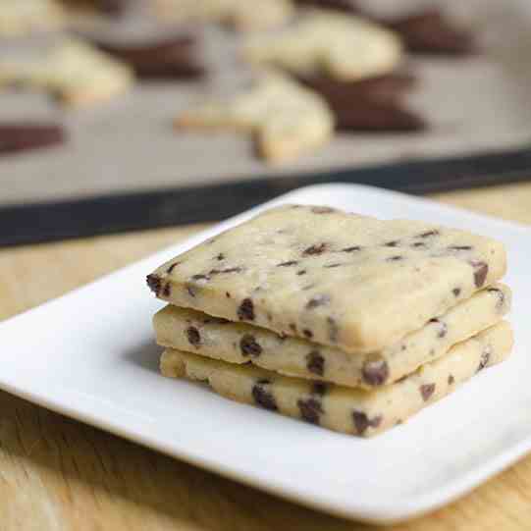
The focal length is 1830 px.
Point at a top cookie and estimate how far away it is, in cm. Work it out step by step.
Pixel: (333, 276)
Opposite edges: (147, 279), (504, 273)
Apparent size = √((504 − 147)² + (279 − 273)²) = 357 px
Actual size ≈ 7.5 cm
Distance from the camera = focal length × actual size ÷ apparent size = 1830 × 7.5 ÷ 357 = 38.4 cm
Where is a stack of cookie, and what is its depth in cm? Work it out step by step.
Pixel: (333, 314)
Opposite edges: (156, 314), (506, 311)
Apparent size = √((506 − 156)² + (314 − 311)²) = 350 px
Actual size ≈ 7.3 cm
Distance from the camera = focal length × actual size ÷ apparent size = 1830 × 7.3 ÷ 350 = 38.2 cm
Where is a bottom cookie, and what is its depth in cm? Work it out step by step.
Pixel: (340, 398)
Opposite edges: (163, 374), (507, 353)
Apparent size = √((507 − 163)² + (374 − 353)²) = 345 px
Actual size ≈ 7.1 cm
Distance from the camera = focal length × actual size ÷ apparent size = 1830 × 7.1 ÷ 345 = 37.7 cm
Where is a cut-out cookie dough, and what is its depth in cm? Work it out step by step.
Pixel: (269, 117)
Opposite edges: (181, 113), (332, 121)
Apparent size = √((332 − 181)² + (121 − 113)²) = 151 px
Actual size ≈ 6.1 cm
Distance from the camera = focal length × actual size ÷ apparent size = 1830 × 6.1 ÷ 151 = 73.9 cm
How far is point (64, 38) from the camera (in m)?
0.92
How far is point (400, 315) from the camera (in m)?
0.36
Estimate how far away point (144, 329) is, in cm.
42.8
